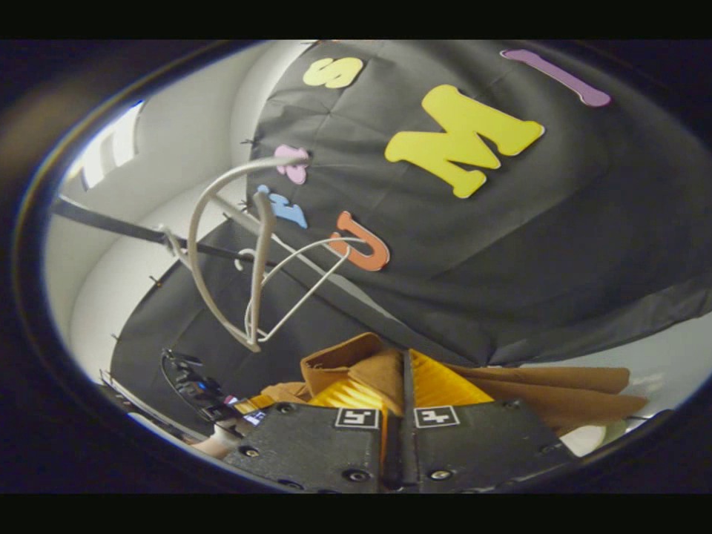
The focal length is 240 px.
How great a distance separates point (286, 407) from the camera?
0.07 meters

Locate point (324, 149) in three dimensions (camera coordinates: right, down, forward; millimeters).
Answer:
(-123, -449, 706)

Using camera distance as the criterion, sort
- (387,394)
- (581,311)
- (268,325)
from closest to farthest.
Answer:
(387,394), (581,311), (268,325)

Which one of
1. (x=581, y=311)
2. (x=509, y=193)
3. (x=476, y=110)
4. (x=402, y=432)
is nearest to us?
(x=402, y=432)

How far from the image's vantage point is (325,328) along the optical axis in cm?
119.5

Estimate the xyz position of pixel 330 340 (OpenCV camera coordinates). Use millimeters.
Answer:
(-145, 433, 1183)

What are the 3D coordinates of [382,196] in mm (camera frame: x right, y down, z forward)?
(81, -264, 745)

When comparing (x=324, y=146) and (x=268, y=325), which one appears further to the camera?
(x=268, y=325)

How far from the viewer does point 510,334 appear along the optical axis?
3.488ft

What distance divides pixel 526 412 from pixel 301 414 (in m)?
0.08

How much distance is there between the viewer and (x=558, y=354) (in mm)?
948

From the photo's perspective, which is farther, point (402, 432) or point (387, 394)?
point (387, 394)

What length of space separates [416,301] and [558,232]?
30.96 inches

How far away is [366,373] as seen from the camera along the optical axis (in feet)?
0.36

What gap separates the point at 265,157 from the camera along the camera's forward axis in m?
0.89

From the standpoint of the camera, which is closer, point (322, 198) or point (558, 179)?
point (558, 179)

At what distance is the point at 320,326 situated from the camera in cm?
119.4

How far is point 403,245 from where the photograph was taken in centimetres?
87.2

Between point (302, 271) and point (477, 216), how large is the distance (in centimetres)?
93.8

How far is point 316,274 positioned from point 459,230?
825mm

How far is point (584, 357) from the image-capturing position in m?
0.81

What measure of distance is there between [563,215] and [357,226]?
29.07 inches

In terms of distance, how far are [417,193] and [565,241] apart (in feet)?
1.71
